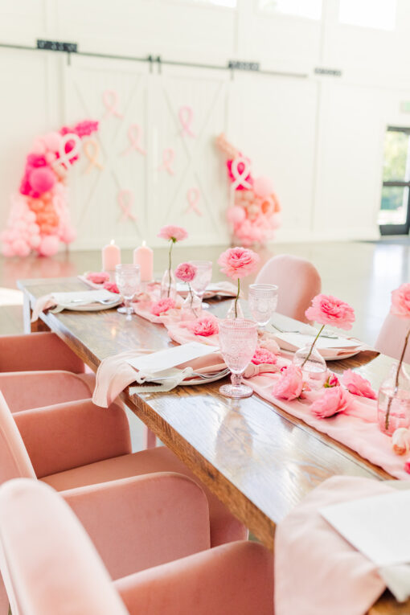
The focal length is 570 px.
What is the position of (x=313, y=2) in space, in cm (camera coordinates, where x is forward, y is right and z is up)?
(997, 189, 533)

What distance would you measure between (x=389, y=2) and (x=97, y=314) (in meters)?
11.0

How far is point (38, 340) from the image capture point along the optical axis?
2264 millimetres

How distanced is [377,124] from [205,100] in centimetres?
372

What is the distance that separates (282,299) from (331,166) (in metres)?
8.75

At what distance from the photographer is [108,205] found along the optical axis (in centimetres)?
890

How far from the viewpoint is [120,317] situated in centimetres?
205

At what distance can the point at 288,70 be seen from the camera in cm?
987

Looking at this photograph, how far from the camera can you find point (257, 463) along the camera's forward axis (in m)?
1.01

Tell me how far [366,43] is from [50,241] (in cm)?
699

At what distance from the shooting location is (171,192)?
9.32 m

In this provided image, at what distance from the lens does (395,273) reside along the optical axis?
7281 mm

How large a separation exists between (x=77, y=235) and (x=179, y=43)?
11.2ft

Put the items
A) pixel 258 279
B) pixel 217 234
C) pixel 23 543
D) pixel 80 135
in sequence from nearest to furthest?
pixel 23 543
pixel 258 279
pixel 80 135
pixel 217 234

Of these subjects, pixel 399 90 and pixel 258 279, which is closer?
pixel 258 279

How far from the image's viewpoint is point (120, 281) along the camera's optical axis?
81.4 inches

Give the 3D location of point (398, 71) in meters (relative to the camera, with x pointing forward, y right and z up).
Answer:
(10.93, 3.70, 4.51)

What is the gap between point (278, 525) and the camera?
2.68ft

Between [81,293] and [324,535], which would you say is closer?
[324,535]

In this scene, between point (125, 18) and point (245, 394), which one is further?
point (125, 18)

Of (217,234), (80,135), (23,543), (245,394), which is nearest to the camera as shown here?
(23,543)

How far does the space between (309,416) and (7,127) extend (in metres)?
8.05

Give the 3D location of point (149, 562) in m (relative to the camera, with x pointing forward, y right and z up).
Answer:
(1.16, -0.11, -0.52)
